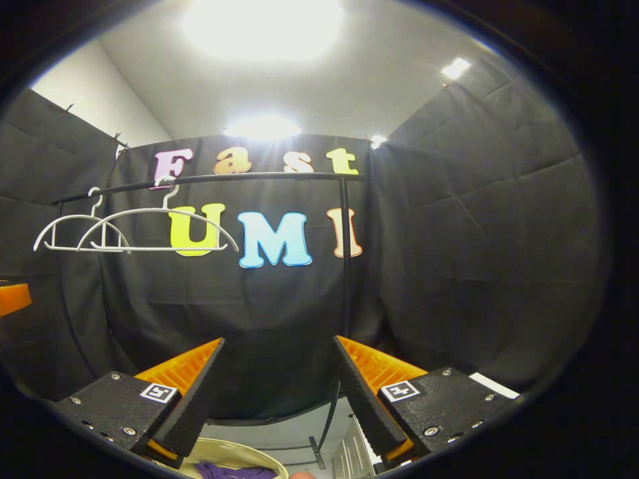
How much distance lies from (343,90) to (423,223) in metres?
2.062

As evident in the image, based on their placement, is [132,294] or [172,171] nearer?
[132,294]

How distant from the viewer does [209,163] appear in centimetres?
107.0

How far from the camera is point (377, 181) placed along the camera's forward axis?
1.192 m

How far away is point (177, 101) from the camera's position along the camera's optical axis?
1.554 meters

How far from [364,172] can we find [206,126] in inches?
90.23

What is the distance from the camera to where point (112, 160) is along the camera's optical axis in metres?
0.877

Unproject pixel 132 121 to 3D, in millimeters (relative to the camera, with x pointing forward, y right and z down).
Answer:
(1364, -2036, -1623)

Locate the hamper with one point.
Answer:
(226, 454)

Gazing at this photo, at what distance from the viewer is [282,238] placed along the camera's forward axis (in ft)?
3.247

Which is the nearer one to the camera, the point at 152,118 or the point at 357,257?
the point at 357,257

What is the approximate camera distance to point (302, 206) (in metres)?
1.077

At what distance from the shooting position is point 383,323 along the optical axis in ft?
3.309

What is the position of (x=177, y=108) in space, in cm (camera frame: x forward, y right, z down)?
(167.6, -158.7, -183.8)

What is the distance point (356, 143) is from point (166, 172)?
4.024 ft

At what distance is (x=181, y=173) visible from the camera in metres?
1.014

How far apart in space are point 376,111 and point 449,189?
2184 millimetres

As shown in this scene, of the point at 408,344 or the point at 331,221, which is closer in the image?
the point at 408,344
